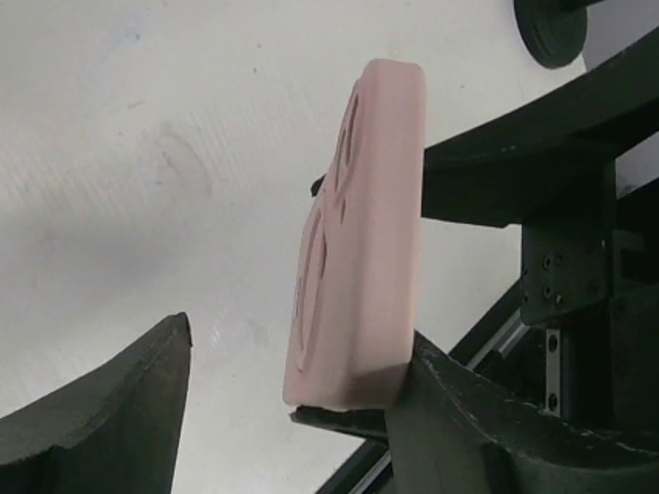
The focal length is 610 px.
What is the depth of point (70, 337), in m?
0.30
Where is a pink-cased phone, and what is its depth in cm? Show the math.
Location: (358, 255)
Endpoints: (342, 409), (386, 61)
Size in the image = sqrt((386 - 342)^2 + (409 - 61)^2) = 351 px
Actual size ≈ 7.2 cm
Depth = focal length * actual size / size in the image = 610 * 7.2 / 351 = 12.5 cm
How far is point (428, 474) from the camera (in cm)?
9.5
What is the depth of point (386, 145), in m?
0.12
